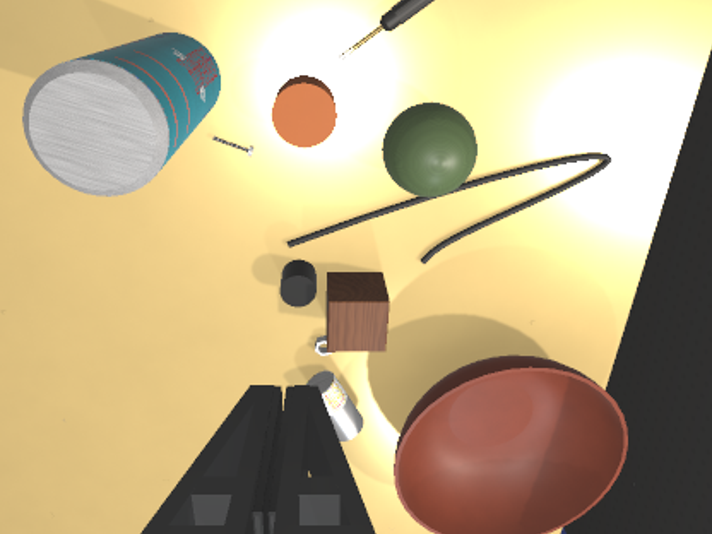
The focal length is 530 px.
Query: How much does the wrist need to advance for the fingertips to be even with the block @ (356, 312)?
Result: 21.5 centimeters
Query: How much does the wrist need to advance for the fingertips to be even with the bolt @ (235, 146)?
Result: 24.9 centimeters
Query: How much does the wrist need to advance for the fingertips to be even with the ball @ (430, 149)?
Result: 20.5 centimeters
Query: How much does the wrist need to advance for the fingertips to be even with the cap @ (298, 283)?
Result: 23.0 centimeters
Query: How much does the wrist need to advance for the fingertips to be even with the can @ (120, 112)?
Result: 12.0 centimeters
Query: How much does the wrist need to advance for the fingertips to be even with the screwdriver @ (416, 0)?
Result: 25.1 centimeters
